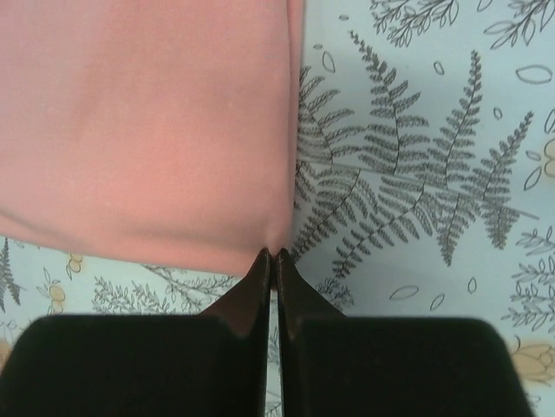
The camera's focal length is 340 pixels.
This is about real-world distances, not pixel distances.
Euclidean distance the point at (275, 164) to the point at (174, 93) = 5.3cm
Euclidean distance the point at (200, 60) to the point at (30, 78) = 9.1cm
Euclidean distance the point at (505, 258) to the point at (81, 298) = 22.6cm
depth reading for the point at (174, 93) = 14.6cm
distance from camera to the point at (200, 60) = 13.8cm
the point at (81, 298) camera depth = 20.9cm
